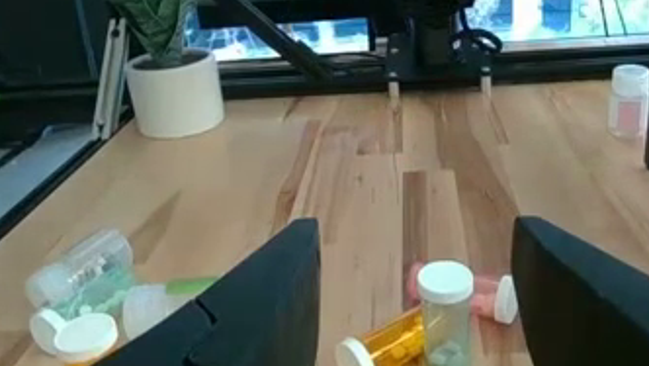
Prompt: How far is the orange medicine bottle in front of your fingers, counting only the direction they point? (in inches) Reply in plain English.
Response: Measured along the approach axis, the fingertips are short of the orange medicine bottle by 6.5in.

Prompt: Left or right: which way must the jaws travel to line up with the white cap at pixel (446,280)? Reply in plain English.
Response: Aligning the TCP with the white cap at pixel (446,280) requires a shift to the right.

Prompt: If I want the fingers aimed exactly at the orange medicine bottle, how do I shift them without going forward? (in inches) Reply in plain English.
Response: Along its own axes, the gripper should go toward the orange medicine bottle by 0.3in left and 6.4in down.

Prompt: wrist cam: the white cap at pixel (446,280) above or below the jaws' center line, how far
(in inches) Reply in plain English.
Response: On the wrist cam picture, the white cap at pixel (446,280) is away from where the fingers aim, vertically, by 4.4in down.

